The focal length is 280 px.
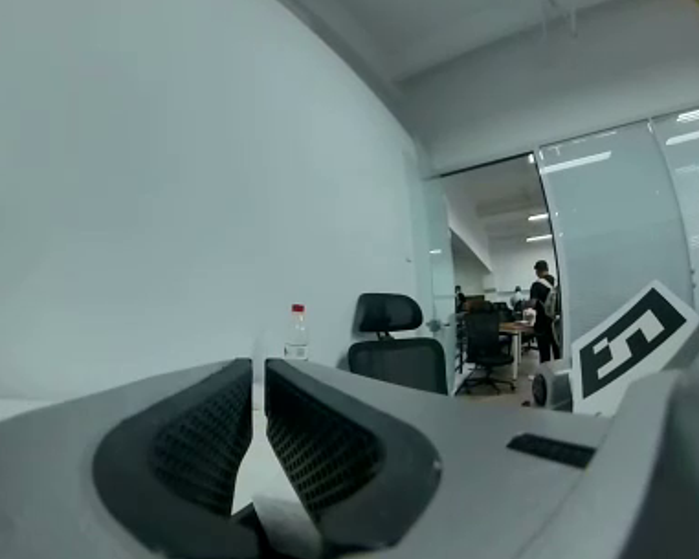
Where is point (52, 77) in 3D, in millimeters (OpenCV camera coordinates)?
(-610, -424, 260)

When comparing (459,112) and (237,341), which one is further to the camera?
(459,112)

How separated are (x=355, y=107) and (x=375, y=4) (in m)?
1.480

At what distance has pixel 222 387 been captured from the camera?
0.262 feet

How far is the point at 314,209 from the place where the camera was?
1055 millimetres

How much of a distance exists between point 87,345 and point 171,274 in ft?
0.817

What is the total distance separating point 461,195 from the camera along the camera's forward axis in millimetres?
4374

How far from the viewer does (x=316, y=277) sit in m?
1.049

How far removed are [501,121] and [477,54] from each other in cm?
85.4

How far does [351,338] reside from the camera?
4.119ft

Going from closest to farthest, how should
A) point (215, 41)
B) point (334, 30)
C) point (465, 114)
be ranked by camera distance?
1. point (215, 41)
2. point (334, 30)
3. point (465, 114)

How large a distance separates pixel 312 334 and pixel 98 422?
0.994m

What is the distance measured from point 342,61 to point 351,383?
1.914 metres

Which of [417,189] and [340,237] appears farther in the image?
[417,189]

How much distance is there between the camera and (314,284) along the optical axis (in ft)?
3.413

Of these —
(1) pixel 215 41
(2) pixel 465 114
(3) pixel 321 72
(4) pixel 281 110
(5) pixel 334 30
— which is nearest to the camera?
(1) pixel 215 41

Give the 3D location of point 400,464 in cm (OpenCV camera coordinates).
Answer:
(1.2, 3.9, 5.7)

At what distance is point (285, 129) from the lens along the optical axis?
92.5 centimetres

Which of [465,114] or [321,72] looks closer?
[321,72]

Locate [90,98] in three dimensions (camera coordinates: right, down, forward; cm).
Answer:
(-55.5, -40.0, 34.8)

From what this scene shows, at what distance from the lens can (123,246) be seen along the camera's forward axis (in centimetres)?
45.6

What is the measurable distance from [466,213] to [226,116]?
4635 millimetres

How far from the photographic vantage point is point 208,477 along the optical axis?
74mm
